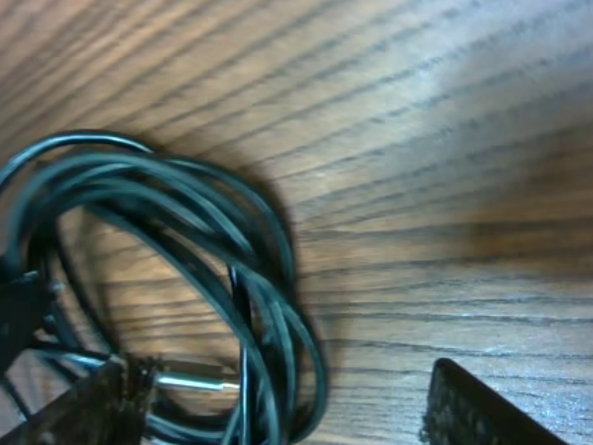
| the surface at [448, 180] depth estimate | 11.8 cm |
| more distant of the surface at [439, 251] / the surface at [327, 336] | the surface at [327, 336] |
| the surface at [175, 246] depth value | 15.4 cm |
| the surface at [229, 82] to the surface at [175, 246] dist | 5.8 cm |
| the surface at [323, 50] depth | 12.4 cm |
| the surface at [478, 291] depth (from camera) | 12.2 cm |
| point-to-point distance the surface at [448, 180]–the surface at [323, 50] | 4.9 cm |
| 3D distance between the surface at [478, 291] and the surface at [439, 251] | 1.5 cm |
